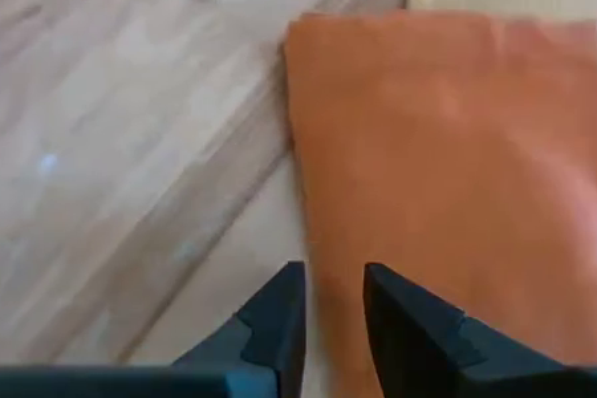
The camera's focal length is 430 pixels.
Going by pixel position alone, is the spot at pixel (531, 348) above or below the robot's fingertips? Below.
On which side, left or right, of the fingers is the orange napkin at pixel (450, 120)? Right.
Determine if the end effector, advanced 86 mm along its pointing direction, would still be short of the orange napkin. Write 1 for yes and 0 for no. 0
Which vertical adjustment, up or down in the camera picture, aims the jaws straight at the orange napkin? Up.
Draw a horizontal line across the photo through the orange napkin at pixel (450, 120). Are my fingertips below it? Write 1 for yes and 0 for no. 1.
